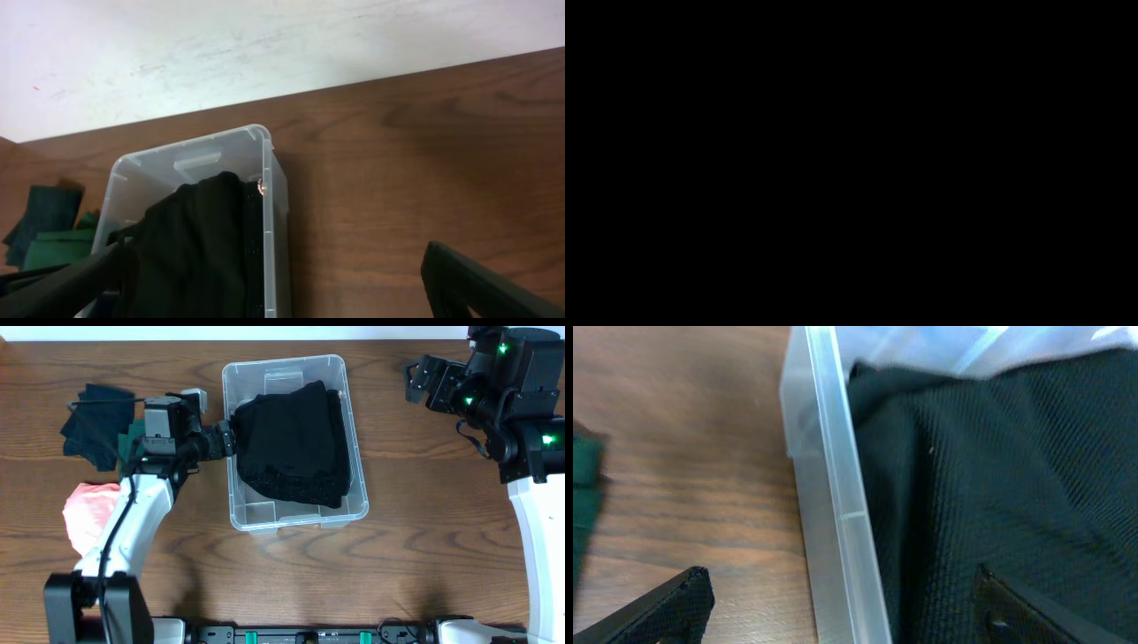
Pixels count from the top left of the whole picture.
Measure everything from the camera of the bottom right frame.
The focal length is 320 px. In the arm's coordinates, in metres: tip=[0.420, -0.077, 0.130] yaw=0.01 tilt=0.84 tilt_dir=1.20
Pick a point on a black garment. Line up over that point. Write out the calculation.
Black garment: at (987, 470)
Where the gripper would land: (757, 575)
Error right in the image ≈ 0.100 m
Error up in the image ≈ 0.055 m
Image right, in the arm's axes = (cos(yaw), sin(yaw)) = (cos(0.01), sin(0.01)) = (1.000, 0.010)
Image up, in the arm's axes = (-sin(yaw), cos(yaw)) = (-0.010, 1.000)
Move = error right · image right + error up · image up = 0.100 · (1.000, 0.010) + 0.055 · (-0.010, 1.000) = (0.099, 0.056) m
Goal = tip + move = (0.420, -0.077) + (0.099, 0.056) = (0.519, -0.021) m
Distance to move = √(0.099² + 0.056²) = 0.114 m
Lined up already (within 0.02 m)? 0.114 ≥ 0.02, so no
